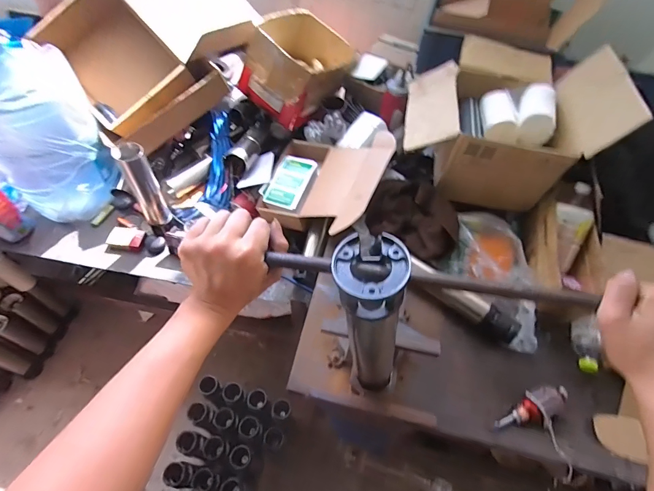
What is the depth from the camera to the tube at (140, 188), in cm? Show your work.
Opposite edges: (121, 141), (166, 225)
Actual size parallel to the image plane ≈ 24.6 cm
Apparent size = √((166 − 121)² + (225 − 141)²) = 95 px
Focal length ≈ 360 px
Distance = focal length × actual size ÷ apparent size = 360 × 24.6 ÷ 95 = 93.2 cm
